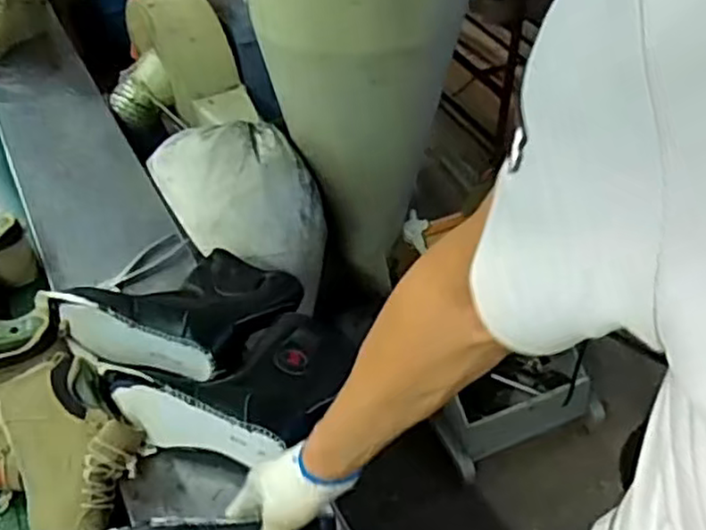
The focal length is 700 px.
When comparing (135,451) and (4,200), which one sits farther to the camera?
(4,200)

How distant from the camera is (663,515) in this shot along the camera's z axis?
35.6 centimetres

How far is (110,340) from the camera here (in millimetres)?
967

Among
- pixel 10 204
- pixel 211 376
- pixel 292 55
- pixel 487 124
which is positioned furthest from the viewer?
pixel 487 124

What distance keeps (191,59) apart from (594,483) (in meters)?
1.243

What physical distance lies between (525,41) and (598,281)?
208.3 centimetres

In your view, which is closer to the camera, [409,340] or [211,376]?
[409,340]

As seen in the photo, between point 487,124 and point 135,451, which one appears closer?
point 135,451

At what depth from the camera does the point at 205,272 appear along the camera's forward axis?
109.9 cm

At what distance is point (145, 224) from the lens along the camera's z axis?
1.210 metres

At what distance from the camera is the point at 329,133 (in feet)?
4.098

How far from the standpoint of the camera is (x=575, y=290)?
0.259 meters

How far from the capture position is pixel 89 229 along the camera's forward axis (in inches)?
46.76

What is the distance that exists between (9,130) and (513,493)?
1.334m

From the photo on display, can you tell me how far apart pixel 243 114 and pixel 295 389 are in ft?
2.519

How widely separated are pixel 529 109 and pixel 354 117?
0.982 m

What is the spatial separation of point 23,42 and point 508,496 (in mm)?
1567

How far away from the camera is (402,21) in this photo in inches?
45.90

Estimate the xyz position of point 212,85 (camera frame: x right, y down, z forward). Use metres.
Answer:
(-0.302, -0.386, 1.513)

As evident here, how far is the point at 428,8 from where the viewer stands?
46.93 inches

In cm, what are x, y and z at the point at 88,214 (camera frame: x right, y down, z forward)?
(-46.6, -9.0, 122.3)

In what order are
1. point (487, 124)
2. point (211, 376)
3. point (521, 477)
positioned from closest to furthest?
point (211, 376) < point (521, 477) < point (487, 124)

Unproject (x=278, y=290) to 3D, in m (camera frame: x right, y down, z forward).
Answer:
(-0.113, 0.039, 1.064)
